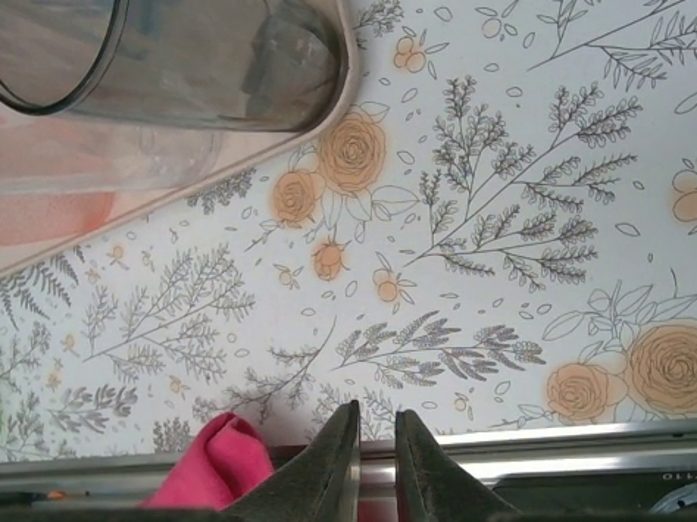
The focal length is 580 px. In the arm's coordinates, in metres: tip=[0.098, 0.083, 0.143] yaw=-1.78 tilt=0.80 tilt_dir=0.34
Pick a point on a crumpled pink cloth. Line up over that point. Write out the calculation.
Crumpled pink cloth: at (219, 453)
Going straight down, the gripper lands at: (521, 336)
Gap right in the picture ≈ -0.148 m
Gap up in the picture ≈ -0.072 m
Picture right, in the arm's axes = (cos(yaw), sin(yaw)) = (cos(-1.78), sin(-1.78)) = (-0.208, -0.978)
Picture up, in the arm's axes = (-sin(yaw), cos(yaw)) = (0.978, -0.208)
Move = gap right × picture right + gap up × picture up = -0.148 × (-0.208, -0.978) + (-0.072) × (0.978, -0.208) = (-0.040, 0.160) m
New position = tip + move = (0.098, 0.083) + (-0.040, 0.160) = (0.058, 0.243) m
Length of the move = √((-0.040)² + 0.160²) = 0.165 m
Already lined up (within 0.02 m)? 0.165 ≥ 0.02, so no
